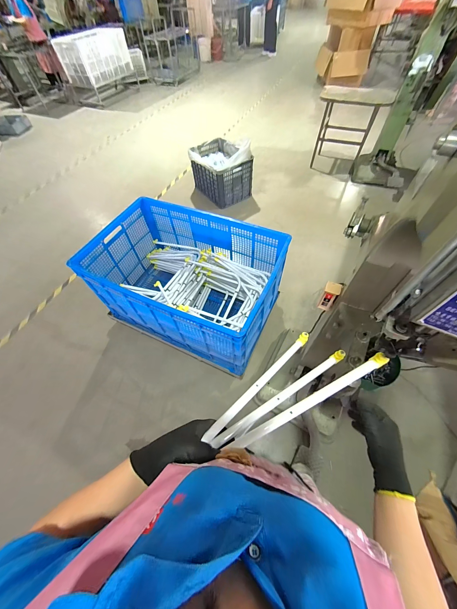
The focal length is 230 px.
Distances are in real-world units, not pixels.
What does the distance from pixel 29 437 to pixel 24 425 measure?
0.085 m

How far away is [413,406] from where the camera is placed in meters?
1.545

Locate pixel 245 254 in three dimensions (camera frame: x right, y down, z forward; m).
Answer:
(0.112, -0.346, 1.564)

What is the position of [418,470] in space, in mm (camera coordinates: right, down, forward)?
(1128, 980, 1380)

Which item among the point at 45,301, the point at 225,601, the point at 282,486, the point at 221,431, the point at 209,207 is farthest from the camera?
the point at 209,207

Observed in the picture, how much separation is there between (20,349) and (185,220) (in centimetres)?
156.3

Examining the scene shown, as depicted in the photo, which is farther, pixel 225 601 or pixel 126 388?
pixel 126 388

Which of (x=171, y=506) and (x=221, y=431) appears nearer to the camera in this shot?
(x=171, y=506)

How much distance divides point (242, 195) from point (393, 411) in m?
2.377

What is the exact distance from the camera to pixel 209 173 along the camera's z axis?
7.632ft

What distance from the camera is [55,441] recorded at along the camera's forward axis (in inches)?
58.05

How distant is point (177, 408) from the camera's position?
1.467m

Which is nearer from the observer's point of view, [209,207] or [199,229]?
[199,229]

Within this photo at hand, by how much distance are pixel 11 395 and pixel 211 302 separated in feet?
5.025

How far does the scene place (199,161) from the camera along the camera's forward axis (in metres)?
2.335

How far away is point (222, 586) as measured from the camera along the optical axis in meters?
0.172

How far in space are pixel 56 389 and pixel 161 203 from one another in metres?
1.440

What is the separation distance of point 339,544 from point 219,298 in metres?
1.548

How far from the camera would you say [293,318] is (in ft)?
5.809

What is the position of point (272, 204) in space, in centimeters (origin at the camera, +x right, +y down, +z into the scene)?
(50.7, -117.9, 269.7)

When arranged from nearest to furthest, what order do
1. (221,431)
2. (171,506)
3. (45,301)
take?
(171,506), (221,431), (45,301)

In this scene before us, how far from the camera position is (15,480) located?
139.0 centimetres

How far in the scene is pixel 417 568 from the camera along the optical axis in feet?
1.034
